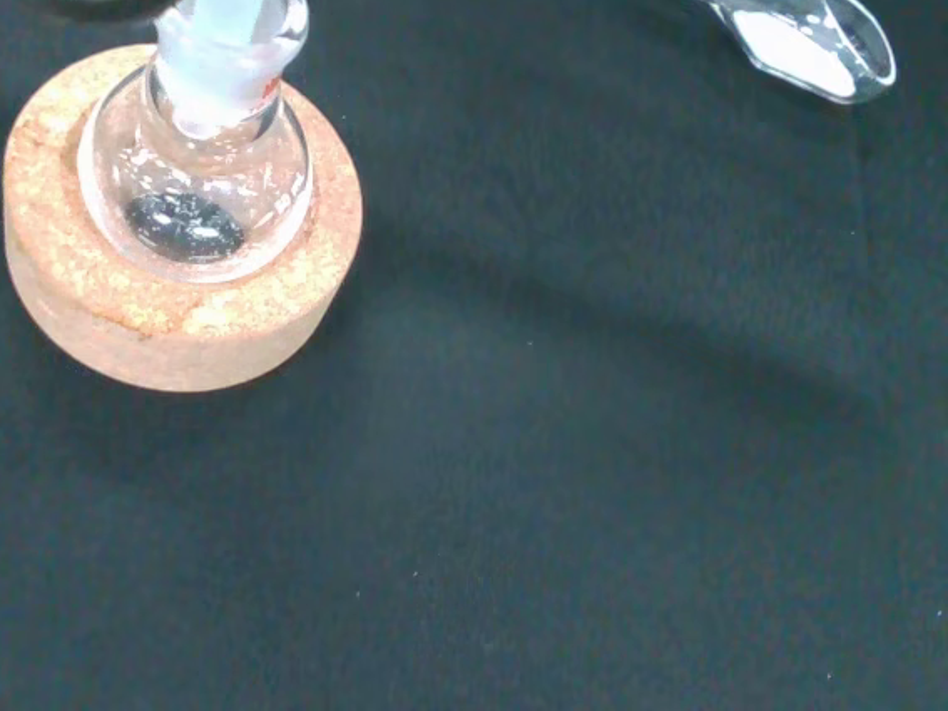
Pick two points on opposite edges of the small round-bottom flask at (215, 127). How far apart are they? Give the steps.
Physical size: about 4.6 cm
Edge pixels: (85, 132), (300, 125)
Apparent size = sqrt((300 - 85)^2 + (132 - 125)^2) = 215 px
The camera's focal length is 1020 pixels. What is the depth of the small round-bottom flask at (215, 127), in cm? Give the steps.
Depth = focal length * physical size / apparent size = 1020 * 4.6 / 215 = 21.8 cm
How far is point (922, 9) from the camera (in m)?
0.42
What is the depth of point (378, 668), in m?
0.23
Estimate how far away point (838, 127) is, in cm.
36.3
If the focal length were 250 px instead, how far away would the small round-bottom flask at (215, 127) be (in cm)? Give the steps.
Depth = focal length * physical size / apparent size = 250 * 4.6 / 215 = 5.3 cm
